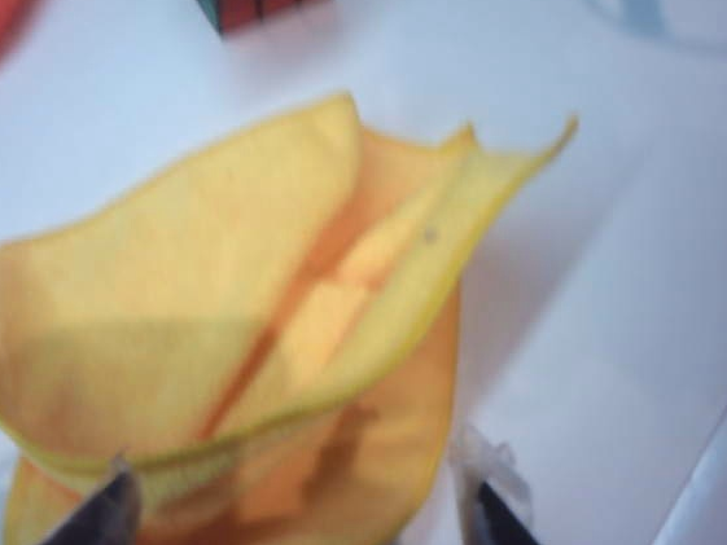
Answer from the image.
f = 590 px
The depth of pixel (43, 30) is 24.2 cm.
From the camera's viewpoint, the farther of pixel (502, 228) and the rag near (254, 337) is pixel (502, 228).
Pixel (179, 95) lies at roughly 24.3 cm from the camera.
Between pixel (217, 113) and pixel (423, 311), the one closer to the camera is pixel (423, 311).
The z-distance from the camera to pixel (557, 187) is 26.0 cm.
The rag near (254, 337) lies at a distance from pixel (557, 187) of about 15.4 cm.
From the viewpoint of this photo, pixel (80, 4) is 24.7 cm away.
